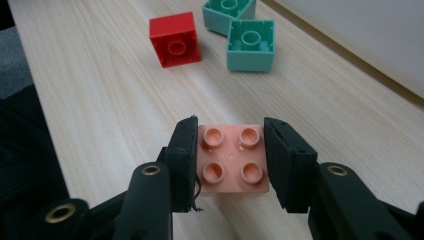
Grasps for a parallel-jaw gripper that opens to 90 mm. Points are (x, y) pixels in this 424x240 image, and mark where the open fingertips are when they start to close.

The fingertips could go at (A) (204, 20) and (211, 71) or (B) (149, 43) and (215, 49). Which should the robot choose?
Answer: B

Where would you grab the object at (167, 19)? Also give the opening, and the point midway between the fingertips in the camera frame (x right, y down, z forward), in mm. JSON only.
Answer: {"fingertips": [[141, 42], [223, 53]], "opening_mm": 69, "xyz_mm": [-24, -56, 170]}

